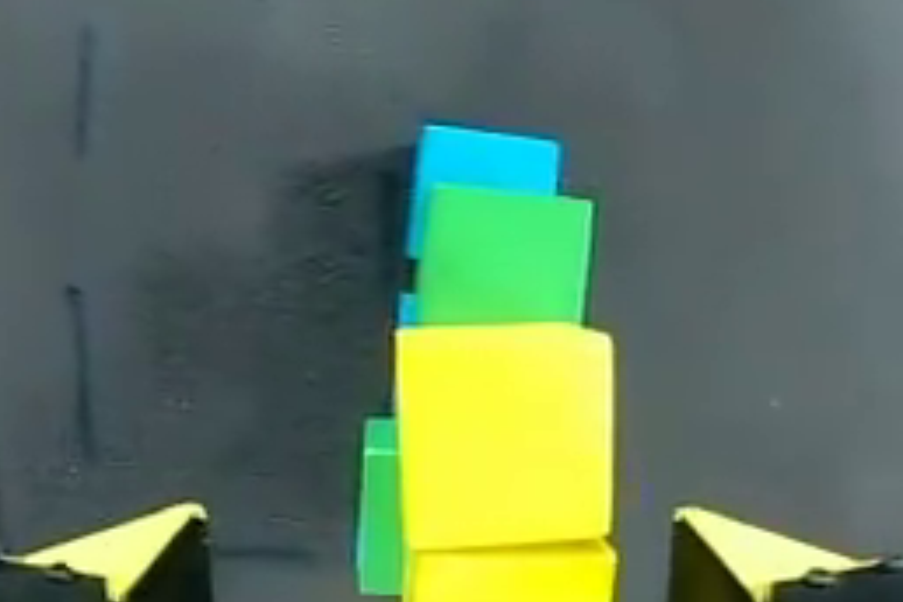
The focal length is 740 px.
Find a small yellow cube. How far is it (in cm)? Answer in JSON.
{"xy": [498, 404], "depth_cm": 10.1}
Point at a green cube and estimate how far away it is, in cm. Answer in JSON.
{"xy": [509, 250], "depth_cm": 13.1}
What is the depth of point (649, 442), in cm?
19.2
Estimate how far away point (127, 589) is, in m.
0.08
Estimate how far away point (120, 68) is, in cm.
18.3
